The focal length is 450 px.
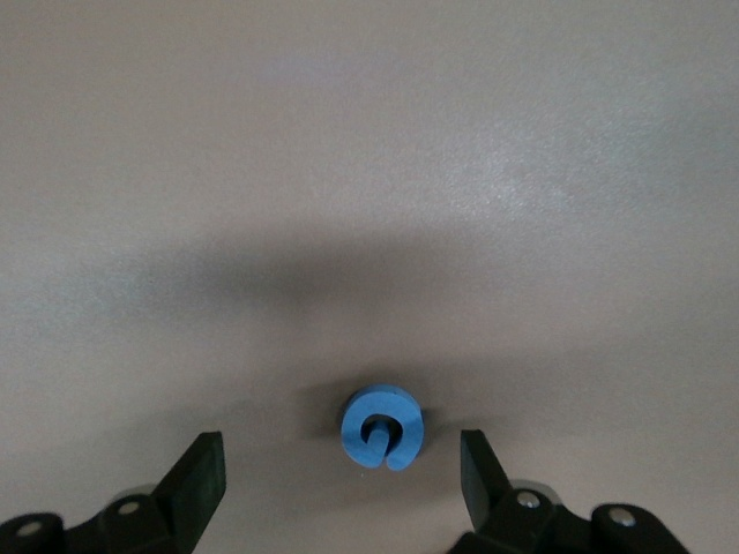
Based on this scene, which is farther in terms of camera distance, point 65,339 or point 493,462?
point 65,339

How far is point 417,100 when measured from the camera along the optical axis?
0.538 feet

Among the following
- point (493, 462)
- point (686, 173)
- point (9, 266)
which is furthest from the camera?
point (9, 266)

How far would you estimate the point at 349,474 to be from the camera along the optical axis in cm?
18.2

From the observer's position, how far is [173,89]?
0.169 m

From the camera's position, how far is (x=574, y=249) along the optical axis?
0.166 meters

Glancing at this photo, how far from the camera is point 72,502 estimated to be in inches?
7.51

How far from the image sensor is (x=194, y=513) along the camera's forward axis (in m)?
0.125

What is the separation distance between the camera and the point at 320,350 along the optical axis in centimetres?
17.7

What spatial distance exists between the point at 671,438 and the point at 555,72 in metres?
0.146

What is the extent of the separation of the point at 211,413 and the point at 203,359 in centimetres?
2.3

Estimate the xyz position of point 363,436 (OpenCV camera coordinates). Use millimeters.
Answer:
(-3, 62, 175)

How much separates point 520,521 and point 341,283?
0.334ft

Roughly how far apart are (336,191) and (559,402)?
11.9cm

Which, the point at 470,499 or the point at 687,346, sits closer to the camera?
the point at 470,499

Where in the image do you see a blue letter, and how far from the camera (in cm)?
(383, 427), 17.4 cm

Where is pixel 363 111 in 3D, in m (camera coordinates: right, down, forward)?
(-0.003, -0.062, 0.166)

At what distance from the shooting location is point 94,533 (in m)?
0.103
